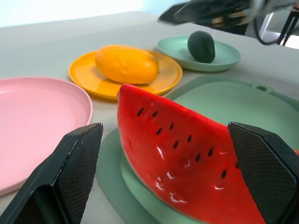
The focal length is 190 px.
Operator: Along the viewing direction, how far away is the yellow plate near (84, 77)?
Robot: Approximately 31.0 cm.
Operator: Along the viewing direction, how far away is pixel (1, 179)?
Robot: Approximately 16.3 cm.
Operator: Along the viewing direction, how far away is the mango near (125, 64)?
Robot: Approximately 28.7 cm.
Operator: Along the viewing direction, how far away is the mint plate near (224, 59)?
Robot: Approximately 42.0 cm.
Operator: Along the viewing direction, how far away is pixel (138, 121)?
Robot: Approximately 14.9 cm.
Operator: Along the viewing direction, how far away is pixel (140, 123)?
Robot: Approximately 14.8 cm.
